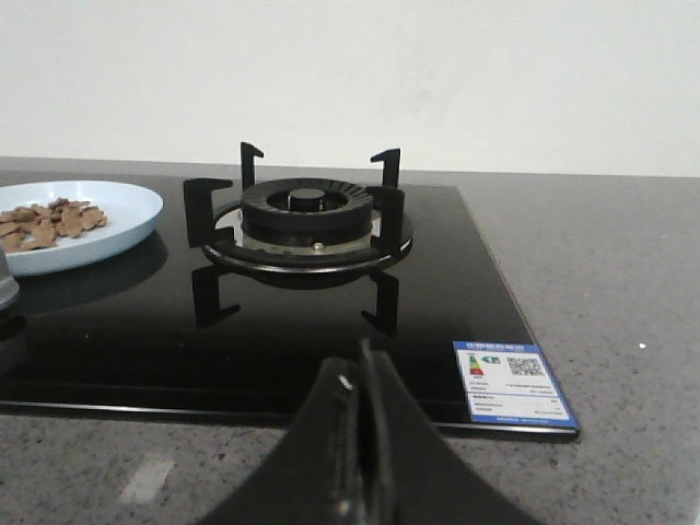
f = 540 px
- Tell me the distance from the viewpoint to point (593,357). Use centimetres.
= 30.1
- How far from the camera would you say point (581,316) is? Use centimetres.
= 34.4
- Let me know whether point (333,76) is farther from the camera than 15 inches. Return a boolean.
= true
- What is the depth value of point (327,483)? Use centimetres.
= 6.9
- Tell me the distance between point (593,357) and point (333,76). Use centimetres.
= 49.0
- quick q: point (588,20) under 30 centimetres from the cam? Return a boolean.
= false
